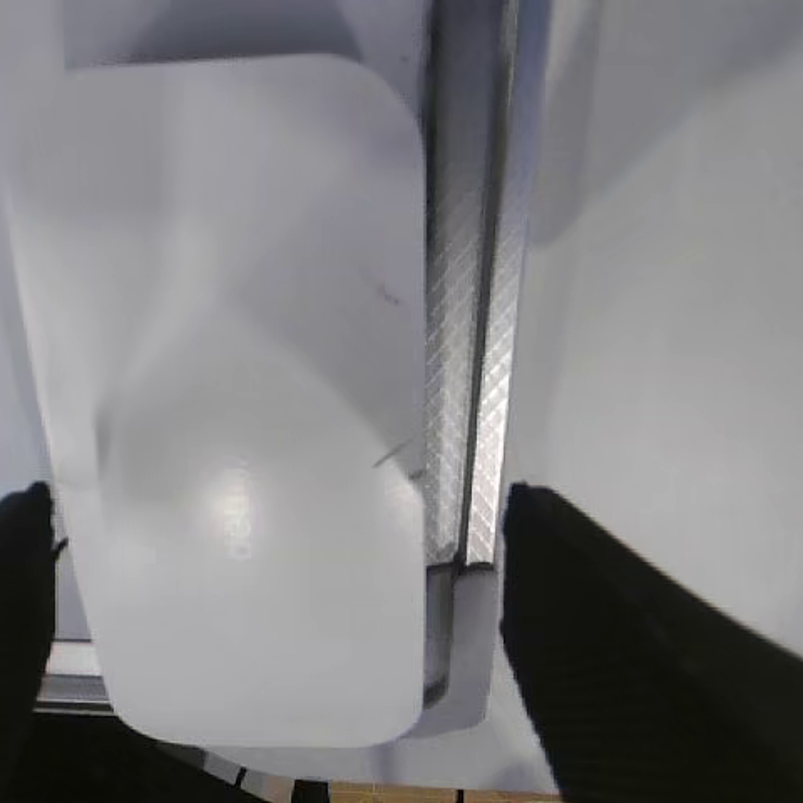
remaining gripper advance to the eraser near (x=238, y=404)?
about 1.4 centimeters
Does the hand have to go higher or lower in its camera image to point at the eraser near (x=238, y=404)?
up
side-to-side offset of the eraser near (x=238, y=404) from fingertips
left by 0.5 centimeters
